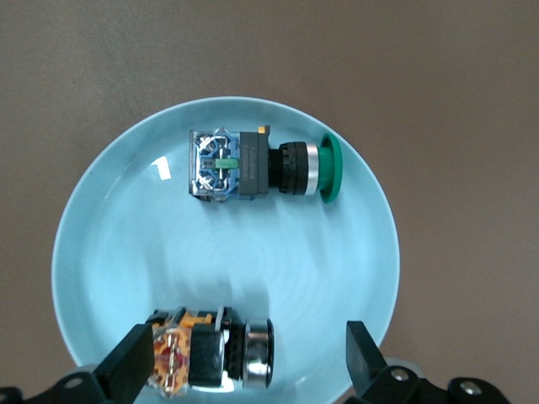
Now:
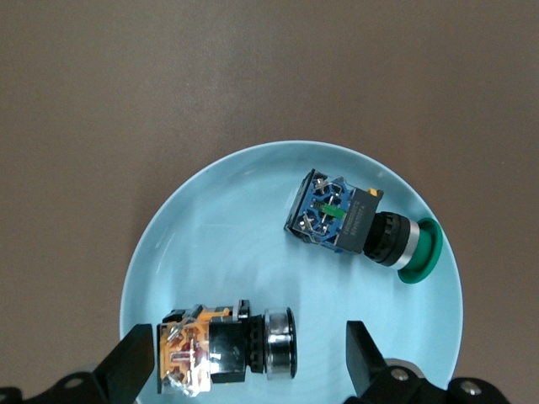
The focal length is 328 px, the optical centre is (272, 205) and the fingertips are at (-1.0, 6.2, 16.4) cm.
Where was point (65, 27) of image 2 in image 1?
out of view
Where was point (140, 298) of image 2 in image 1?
[80, 312]
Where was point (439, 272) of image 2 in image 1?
[357, 181]
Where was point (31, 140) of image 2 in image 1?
out of view
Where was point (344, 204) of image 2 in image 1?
[235, 152]
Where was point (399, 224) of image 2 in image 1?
[295, 150]
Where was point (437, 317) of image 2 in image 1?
[373, 223]
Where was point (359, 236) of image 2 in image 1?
[259, 178]
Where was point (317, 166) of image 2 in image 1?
[203, 124]
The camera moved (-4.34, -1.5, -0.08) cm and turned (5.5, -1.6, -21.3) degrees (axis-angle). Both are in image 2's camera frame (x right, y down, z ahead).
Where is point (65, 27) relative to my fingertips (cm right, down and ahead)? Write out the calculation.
Match in image 1: out of view, so can't triangulate
Depth by eye ≈ 18.7 cm
Right of the camera ≈ -12.0 cm
Down from the camera ≈ -10.3 cm
From the fingertips = (right, down, depth) − fingertips = (-12.0, -10.3, 18.7) − (-1.0, 6.2, 16.4) = (-11.0, -16.5, 2.3) cm
Between the fingers? no
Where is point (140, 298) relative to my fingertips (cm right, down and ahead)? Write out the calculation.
Match in image 1: (80, 312)
Lens distortion: small
Corrected for the turn = (80, 312) rotated by (-5.5, 1.6, 21.3) degrees = (56, 268)
Shift in x = 56 − 140 = -84 px
Pixels from centre = 56 − 272 = -216 px
Depth = (focal length × move right − pixels from centre × move ahead) ÷ shift = (328 × (-4.34) − (-216) × (-0.08)) ÷ (-84) = (-1423.52 − 17.28) ÷ (-84) = -1440.8 ÷ (-84) = 17.2 cm
Right of the camera = (x − centre x) × depth ÷ focal length = (140 − 272) × 17.2 ÷ 328 = -6.9 cm
Down from the camera = (y − centre y) × depth ÷ focal length = (298 − 205) × 17.2 ÷ 328 = 4.9 cm
From the fingertips = (right, down, depth) − fingertips = (-6.9, 4.9, 17.2) − (-1.0, 6.2, 16.4) = (-5.9, -1.3, 0.8) cm
Between the fingers? no
